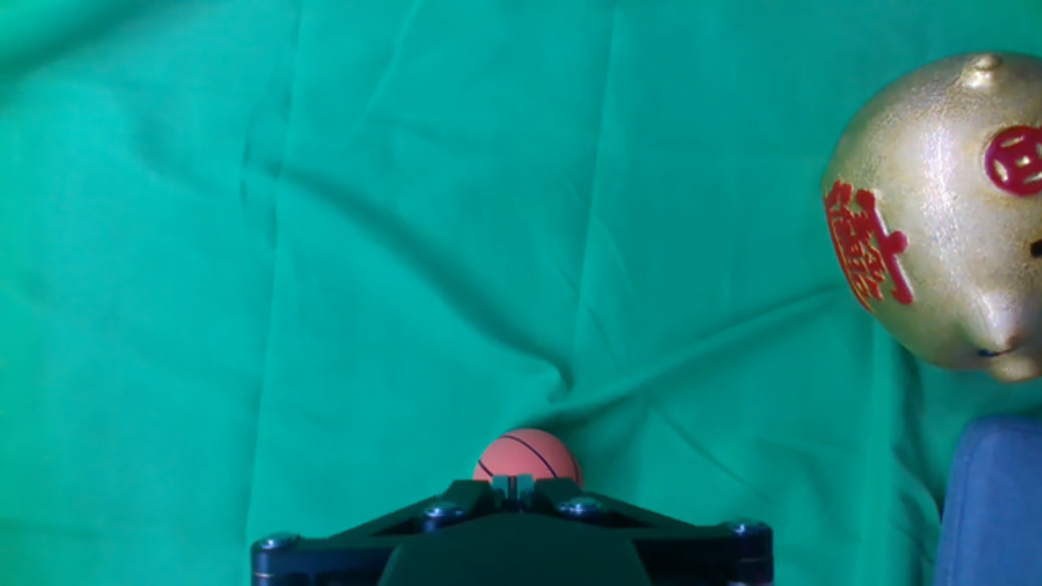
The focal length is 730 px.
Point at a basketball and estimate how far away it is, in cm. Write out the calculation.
Position in the image: (526, 450)
Opposite edges: (482, 453), (573, 458)
Span in the image = sqrt((573 - 482)^2 + (458 - 453)^2) = 91 px
Real span ≈ 4.8 cm
Depth = focal length * real span / span in the image = 730 * 4.8 / 91 = 38.5 cm
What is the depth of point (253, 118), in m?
0.424
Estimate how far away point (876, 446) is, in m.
0.425
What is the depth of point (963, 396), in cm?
42.6
